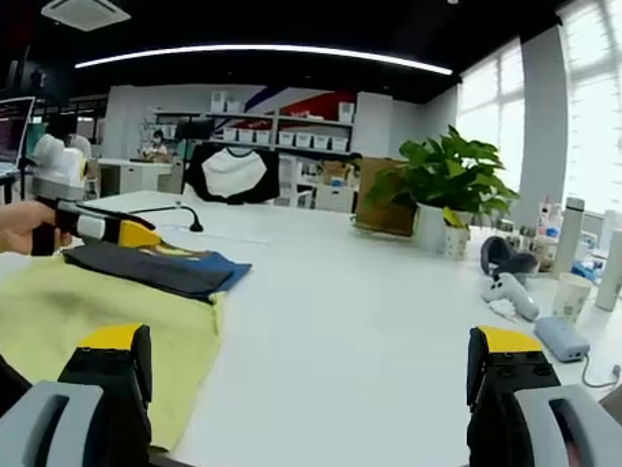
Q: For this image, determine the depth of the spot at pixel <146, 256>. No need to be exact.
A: around 47 centimetres
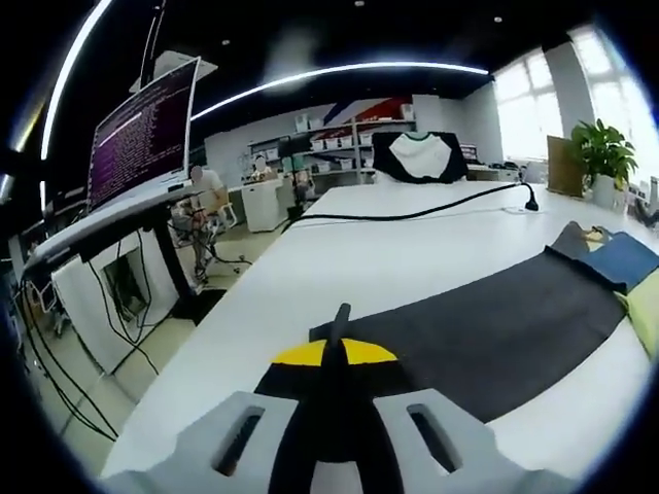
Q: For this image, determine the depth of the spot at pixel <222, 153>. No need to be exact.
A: around 503 centimetres
